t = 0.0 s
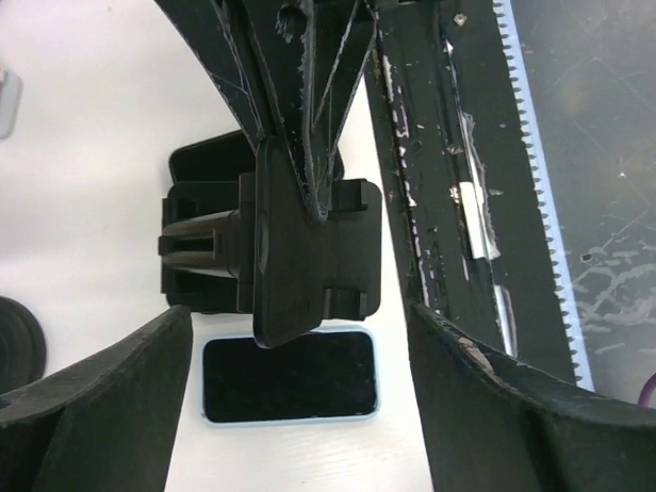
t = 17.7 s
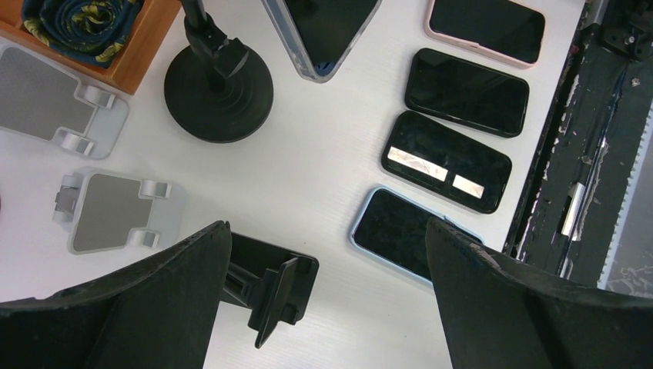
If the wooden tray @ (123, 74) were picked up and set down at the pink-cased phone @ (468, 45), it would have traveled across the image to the right.
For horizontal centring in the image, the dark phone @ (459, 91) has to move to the left.
